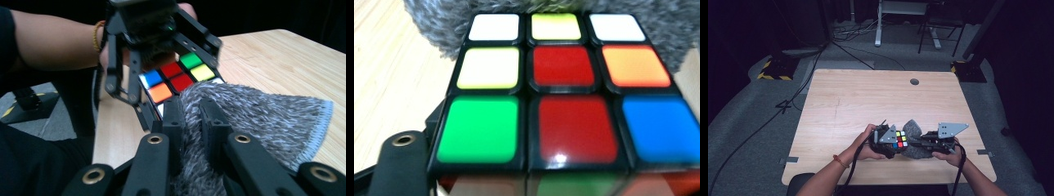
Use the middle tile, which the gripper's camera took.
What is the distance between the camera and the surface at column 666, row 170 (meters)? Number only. 0.051
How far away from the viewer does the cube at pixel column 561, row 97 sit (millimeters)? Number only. 66
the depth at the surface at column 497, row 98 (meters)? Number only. 0.067
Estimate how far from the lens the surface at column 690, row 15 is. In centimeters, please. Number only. 10.9
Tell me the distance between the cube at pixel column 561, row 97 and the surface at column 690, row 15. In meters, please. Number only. 0.092
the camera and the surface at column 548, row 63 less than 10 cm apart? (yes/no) yes
